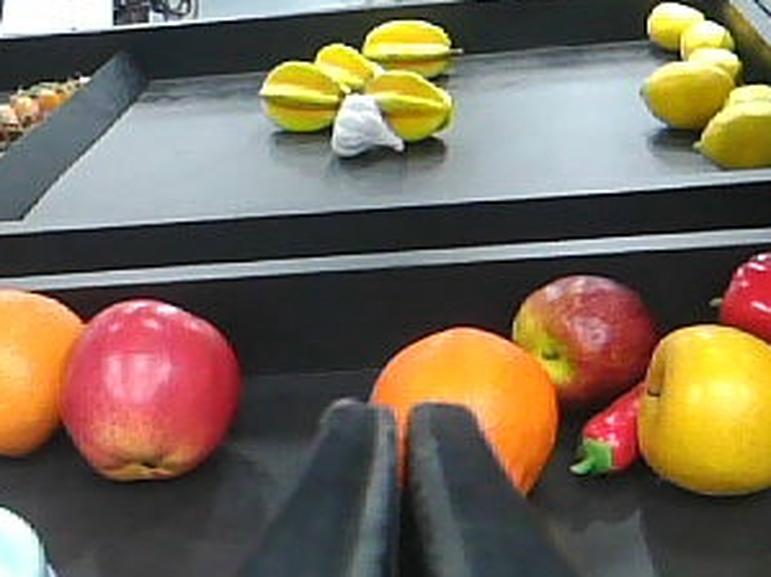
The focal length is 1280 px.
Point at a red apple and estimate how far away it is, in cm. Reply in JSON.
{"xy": [153, 374], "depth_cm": 66.6}
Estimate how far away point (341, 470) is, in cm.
10.1
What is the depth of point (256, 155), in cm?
126.8
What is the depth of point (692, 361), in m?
0.619
